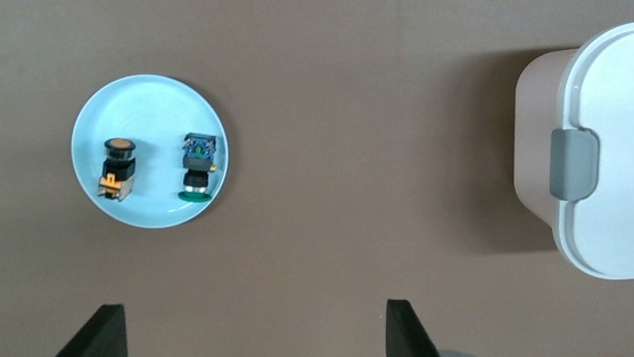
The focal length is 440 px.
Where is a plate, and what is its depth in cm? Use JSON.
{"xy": [150, 111], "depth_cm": 52.6}
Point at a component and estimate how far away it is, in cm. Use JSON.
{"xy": [117, 173], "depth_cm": 50.5}
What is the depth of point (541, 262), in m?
0.566
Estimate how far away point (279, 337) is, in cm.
58.4
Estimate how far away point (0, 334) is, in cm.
58.1
